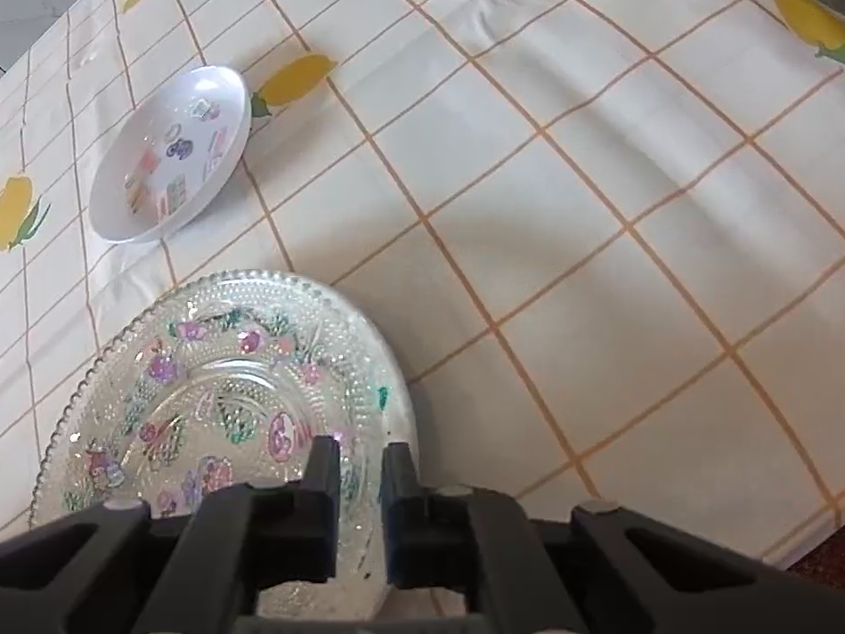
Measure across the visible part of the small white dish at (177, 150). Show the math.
True span ≈ 9.2 cm
Opposite edges: (112, 242), (233, 71)
Apparent span = √((233 − 112)² + (242 − 71)²) = 209 px
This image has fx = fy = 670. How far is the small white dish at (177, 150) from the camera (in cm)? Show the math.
Depth = focal length × true span / apparent span = 670 × 9.2 / 209 = 29.5 cm
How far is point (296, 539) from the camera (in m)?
0.09
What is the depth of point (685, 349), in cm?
15.4
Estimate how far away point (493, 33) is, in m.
0.23
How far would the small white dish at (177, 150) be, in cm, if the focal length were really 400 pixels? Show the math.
Depth = focal length × true span / apparent span = 400 × 9.2 / 209 = 17.6 cm
